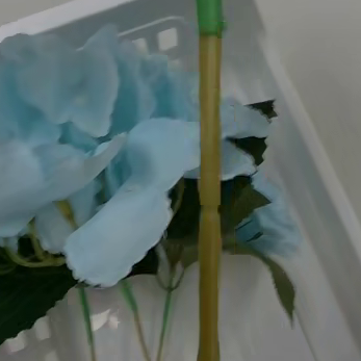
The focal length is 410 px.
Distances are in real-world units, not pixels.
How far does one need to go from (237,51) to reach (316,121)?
96 millimetres

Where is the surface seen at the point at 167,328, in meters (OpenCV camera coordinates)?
(-0.010, 0.120, 0.329)

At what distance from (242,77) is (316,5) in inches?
4.37

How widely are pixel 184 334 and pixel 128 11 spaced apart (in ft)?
0.809

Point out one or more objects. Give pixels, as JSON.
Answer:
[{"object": "thin yellowish-green stem", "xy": [207, 198]}]

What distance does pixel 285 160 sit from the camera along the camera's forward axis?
0.354 metres

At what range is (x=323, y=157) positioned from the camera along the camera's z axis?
32.6 cm

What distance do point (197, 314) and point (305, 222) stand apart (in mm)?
119

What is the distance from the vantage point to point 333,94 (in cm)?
37.5

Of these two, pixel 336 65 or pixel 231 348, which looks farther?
pixel 336 65

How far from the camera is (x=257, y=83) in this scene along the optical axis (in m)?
0.368

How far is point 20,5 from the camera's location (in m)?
0.408

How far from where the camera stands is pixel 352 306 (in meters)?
0.325

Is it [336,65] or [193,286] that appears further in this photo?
[336,65]

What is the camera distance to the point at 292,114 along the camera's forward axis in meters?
0.336

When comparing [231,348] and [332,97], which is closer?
[231,348]

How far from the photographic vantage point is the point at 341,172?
1.175 ft

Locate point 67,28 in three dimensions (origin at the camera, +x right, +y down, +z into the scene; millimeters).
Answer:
(-73, -99, 269)
